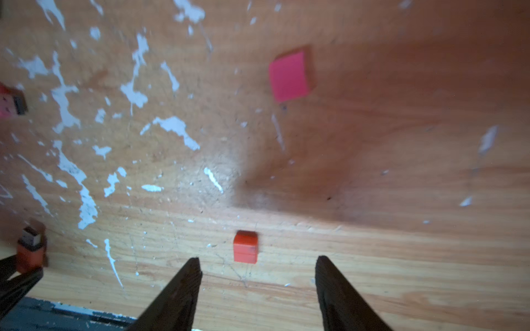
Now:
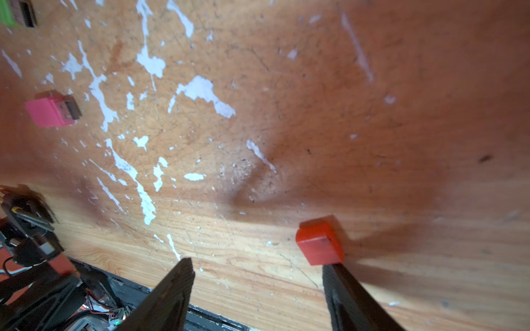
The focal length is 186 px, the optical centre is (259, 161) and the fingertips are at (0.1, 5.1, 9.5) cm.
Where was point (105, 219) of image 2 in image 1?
[15, 222]
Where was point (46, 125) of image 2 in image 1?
out of view
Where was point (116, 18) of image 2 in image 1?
[108, 53]
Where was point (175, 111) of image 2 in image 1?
[147, 134]
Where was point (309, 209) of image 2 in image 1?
[242, 219]
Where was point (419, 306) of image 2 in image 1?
[300, 284]
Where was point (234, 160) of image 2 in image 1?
[191, 180]
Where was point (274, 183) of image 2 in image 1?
[220, 200]
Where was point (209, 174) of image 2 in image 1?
[167, 187]
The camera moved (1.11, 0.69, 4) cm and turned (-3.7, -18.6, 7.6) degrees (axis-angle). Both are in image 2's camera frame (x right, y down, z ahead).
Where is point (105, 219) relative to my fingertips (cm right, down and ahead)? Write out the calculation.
In image 1: (15, 222)
Lens distortion: small
With the camera's turn undone = (15, 222) rotated by (3.7, 18.6, -7.6) degrees = (142, 214)
Parallax in x = 142 − 105 = 37 px
Pixels from centre = 142 − 259 = -117 px
Depth = (focal length × move right − pixels from centre × move ahead) ÷ parallax = (186 × 1.11 − (-117) × 4) ÷ 37 = (206.46 − (-468)) ÷ 37 = 674.46 ÷ 37 = 18.2 cm
Right of the camera ≈ -15.1 cm
Down from the camera ≈ 5.3 cm
Offset = (right, down, depth) − fingertips = (-15.1, 5.3, 18.2) − (0.1, 5.1, 9.5) = (-15.2, 0.2, 8.7) cm
Between the fingers? no
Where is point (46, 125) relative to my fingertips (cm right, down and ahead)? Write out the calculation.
In image 1: out of view, so can't triangulate
Estimated depth ≈ 14.0 cm
Right of the camera = (x − centre x) × depth ÷ focal length = (46 − 259) × 14.0 ÷ 186 = -16.0 cm
Down from the camera = (y − centre y) × depth ÷ focal length = (125 − 161) × 14.0 ÷ 186 = -2.7 cm
Offset = (right, down, depth) − fingertips = (-16.0, -2.7, 14.0) − (0.1, 5.1, 9.5) = (-16.1, -7.8, 4.5) cm
Between the fingers? no
